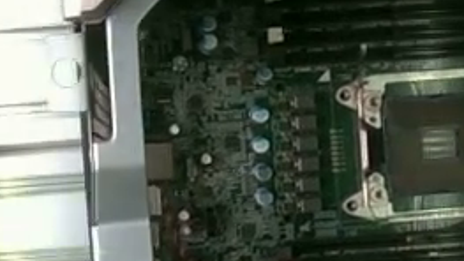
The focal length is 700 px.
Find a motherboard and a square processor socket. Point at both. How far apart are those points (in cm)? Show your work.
Motherboard: pixel (429, 184), depth: about 35.3 cm
Square processor socket: pixel (429, 126), depth: about 35.2 cm
Difference in the image plane: about 3.0 cm
Depth difference = 35.3 - 35.2 = 0.1 cm
Distance = sqrt(difference in the image plane^2 + depth difference^2) = sqrt(3.0^2 + 0.1^2) = 3.0 cm
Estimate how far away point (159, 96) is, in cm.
35.2
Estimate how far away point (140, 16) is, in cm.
21.7
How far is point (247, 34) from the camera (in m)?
0.349
